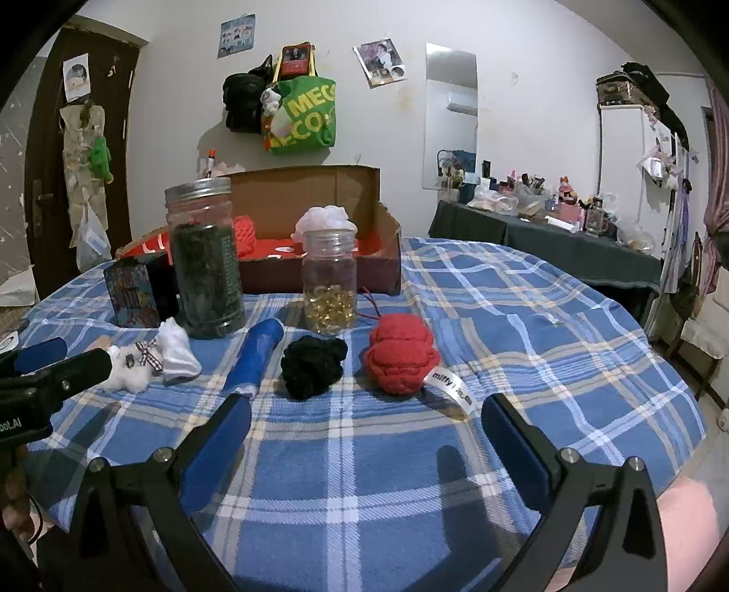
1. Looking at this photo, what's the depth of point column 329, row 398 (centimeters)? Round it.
16 centimeters
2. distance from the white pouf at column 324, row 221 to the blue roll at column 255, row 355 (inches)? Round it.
11 inches
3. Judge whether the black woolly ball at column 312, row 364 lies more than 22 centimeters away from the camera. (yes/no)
no
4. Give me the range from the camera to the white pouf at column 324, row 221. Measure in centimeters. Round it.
38 centimeters
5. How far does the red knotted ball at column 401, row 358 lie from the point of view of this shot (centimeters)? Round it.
15 centimeters
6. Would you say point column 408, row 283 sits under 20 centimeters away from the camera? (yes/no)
no
